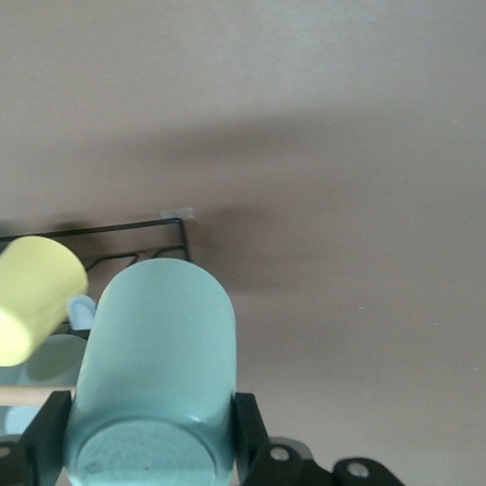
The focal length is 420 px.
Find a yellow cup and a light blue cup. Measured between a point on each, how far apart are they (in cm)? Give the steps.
Yellow cup: pixel (15, 308), depth ≈ 28.0 cm
Light blue cup: pixel (150, 447), depth ≈ 12.7 cm
Gap across the image ≈ 10.6 cm
Depth gap = 28.0 - 12.7 = 15.3 cm
Distance = sqrt(gap across the image^2 + depth gap^2) = sqrt(10.6^2 + 15.3^2) = 18.6 cm
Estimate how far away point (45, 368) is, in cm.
32.5
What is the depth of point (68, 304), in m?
0.320
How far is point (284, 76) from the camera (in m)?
0.331
